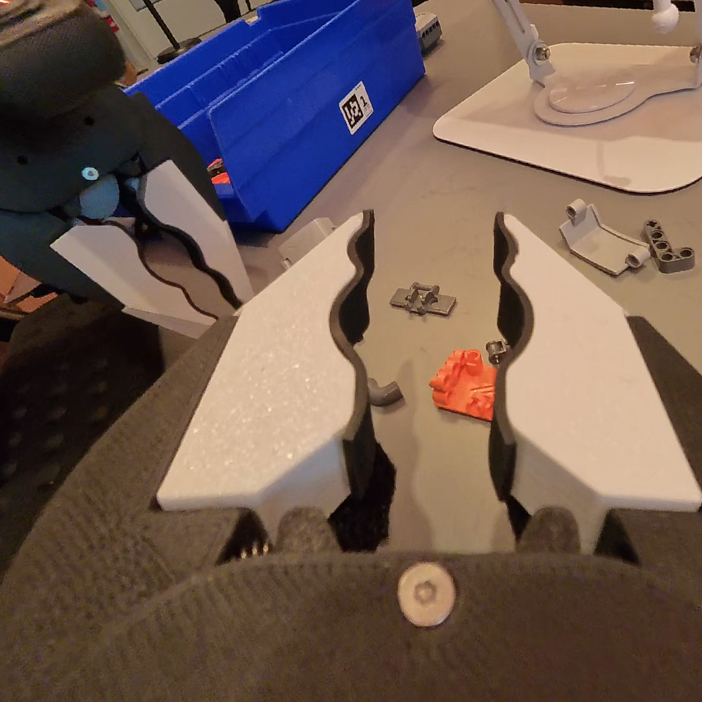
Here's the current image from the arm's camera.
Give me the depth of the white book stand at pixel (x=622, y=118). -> About 27.1 centimetres.
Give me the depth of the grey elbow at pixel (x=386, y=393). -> About 22.4 centimetres.
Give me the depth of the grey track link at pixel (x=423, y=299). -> About 25.0 centimetres.
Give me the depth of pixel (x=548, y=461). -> About 6.7 centimetres.
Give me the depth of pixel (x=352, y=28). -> About 35.8 centimetres.
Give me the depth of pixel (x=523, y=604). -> About 5.2 centimetres.
